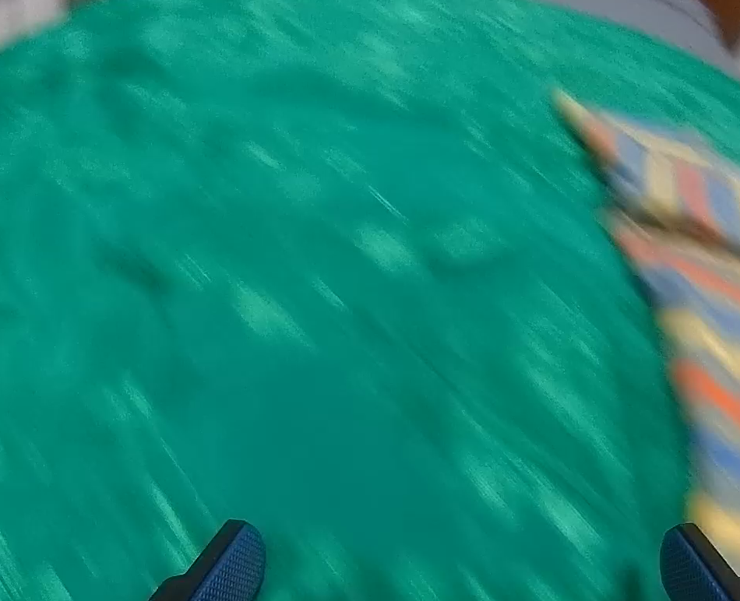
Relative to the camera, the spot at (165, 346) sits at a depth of 13.7 centimetres.
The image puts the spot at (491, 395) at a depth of 13.3 centimetres.
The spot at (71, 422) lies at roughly 11.6 centimetres from the camera.
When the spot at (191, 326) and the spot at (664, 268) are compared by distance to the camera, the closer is the spot at (191, 326).
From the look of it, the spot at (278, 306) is 15.0 centimetres from the camera.
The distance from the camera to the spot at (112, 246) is 16.7 centimetres.
